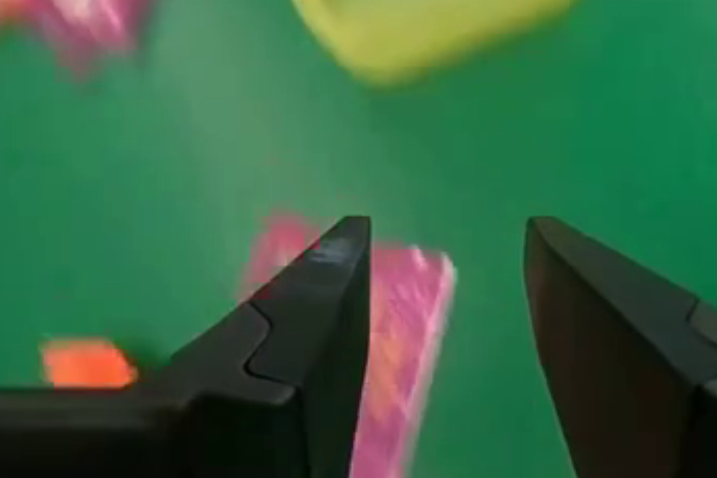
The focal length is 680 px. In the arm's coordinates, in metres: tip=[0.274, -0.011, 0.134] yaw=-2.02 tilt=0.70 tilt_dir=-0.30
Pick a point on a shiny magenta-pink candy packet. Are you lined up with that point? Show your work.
Shiny magenta-pink candy packet: pixel (402, 312)
Where the gripper would land, going straight down: (482, 320)
Error right in the image ≈ -0.029 m
Error up in the image ≈ 0.004 m
Image right, in the arm's axes = (cos(yaw), sin(yaw)) = (cos(-2.02), sin(-2.02)) = (-0.434, -0.901)
Image up, in the arm's axes = (-sin(yaw), cos(yaw)) = (0.901, -0.434)
Move = error right × image right + error up × image up = -0.029 × (-0.434, -0.901) + 0.004 × (0.901, -0.434) = (0.016, 0.024) m
Target = tip + move = (0.274, -0.011) + (0.016, 0.024) = (0.290, 0.013) m
Length of the move = √(0.016² + 0.024²) = 0.029 m
Lined up (within 0.02 m)? 0.029 ≥ 0.02, so no
